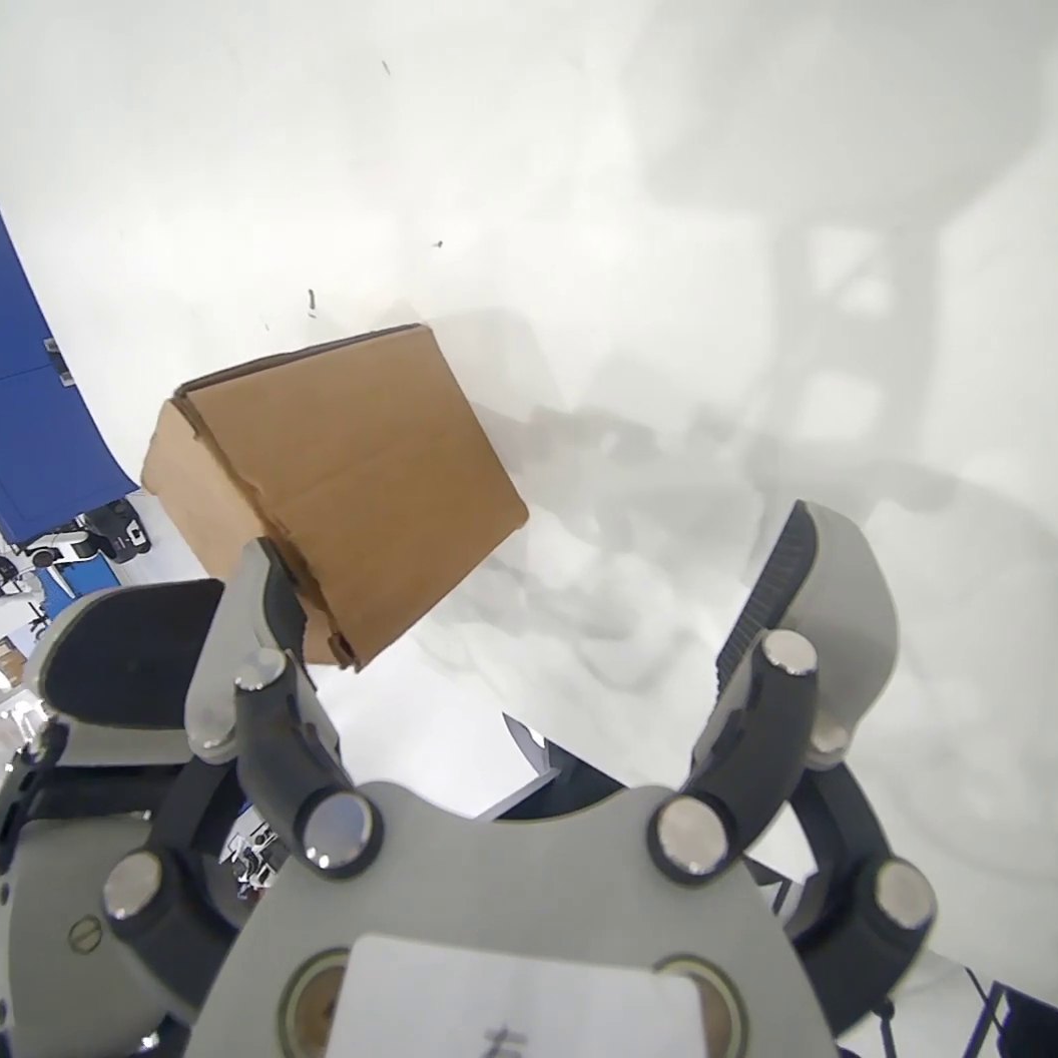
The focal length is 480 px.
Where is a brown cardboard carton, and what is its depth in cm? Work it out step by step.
Pixel: (354, 453)
Edge pixels: (253, 361), (433, 606)
Apparent size = √((433 − 253)² + (606 − 361)²) = 304 px
Actual size ≈ 8.2 cm
Depth = focal length × actual size / apparent size = 480 × 8.2 / 304 = 12.9 cm
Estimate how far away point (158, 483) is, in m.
0.14
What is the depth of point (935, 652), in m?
0.12
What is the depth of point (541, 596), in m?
0.19
